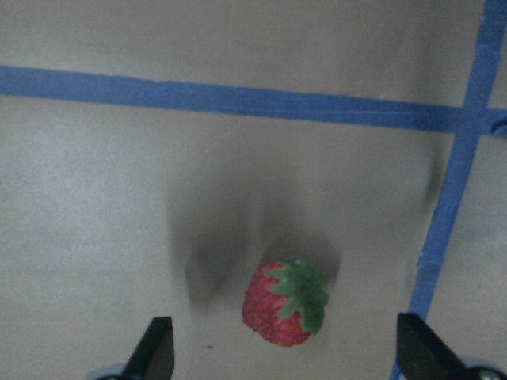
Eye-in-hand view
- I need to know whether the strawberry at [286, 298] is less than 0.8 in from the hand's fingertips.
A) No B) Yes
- A
